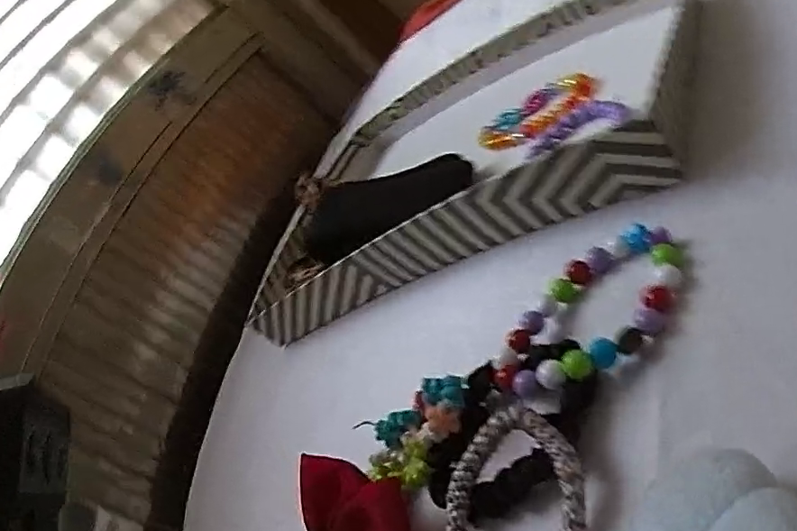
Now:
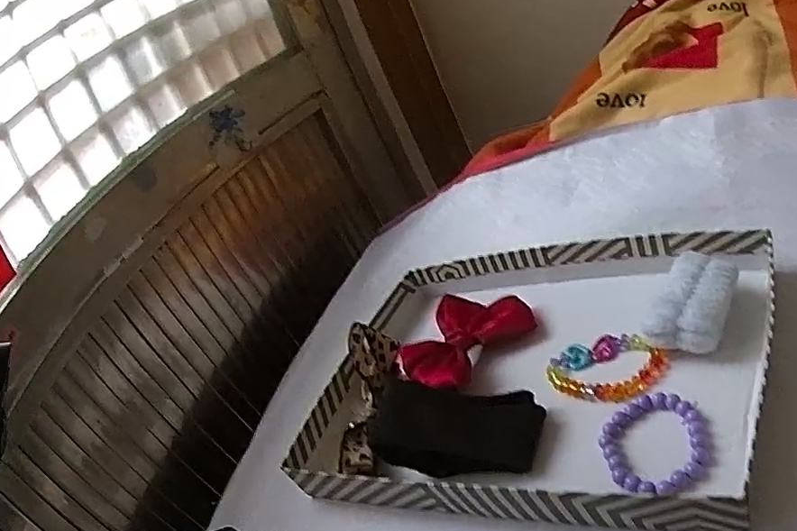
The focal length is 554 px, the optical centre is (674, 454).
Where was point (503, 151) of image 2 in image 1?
[432, 9]
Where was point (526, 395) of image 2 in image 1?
[453, 156]
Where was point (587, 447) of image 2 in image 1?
hidden
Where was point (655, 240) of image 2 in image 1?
[573, 5]
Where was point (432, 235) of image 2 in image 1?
[377, 97]
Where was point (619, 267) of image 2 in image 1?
[548, 44]
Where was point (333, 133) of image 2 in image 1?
[277, 64]
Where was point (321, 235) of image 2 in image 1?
[288, 152]
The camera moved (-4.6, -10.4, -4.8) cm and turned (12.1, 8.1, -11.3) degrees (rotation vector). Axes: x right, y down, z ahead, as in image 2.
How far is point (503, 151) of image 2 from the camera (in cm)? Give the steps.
In image 1: (432, 9)
Lens distortion: too large to triangulate
Depth by eye ≈ 51.5 cm
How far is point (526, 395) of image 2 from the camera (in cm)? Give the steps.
In image 1: (453, 156)
Lens distortion: too large to triangulate
Depth by eye ≈ 33.4 cm
